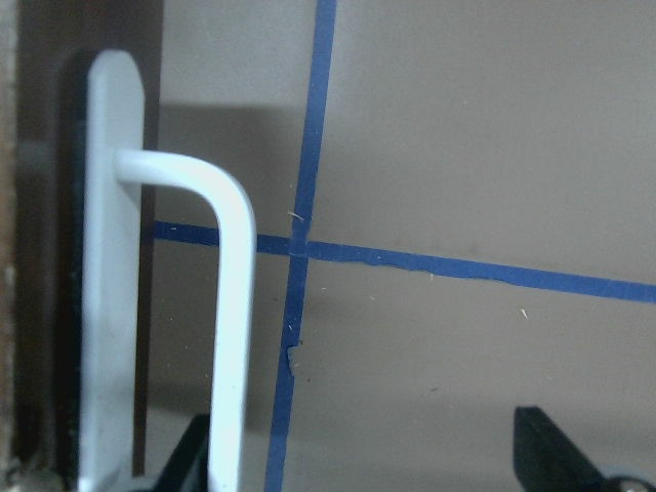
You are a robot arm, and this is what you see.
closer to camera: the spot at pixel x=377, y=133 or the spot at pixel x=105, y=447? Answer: Should be the spot at pixel x=105, y=447.
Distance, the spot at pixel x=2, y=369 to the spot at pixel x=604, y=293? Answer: approx 26.4 cm
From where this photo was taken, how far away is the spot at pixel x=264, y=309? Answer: Looks like 26.1 cm.
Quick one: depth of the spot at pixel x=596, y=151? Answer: 24.5 cm or so.
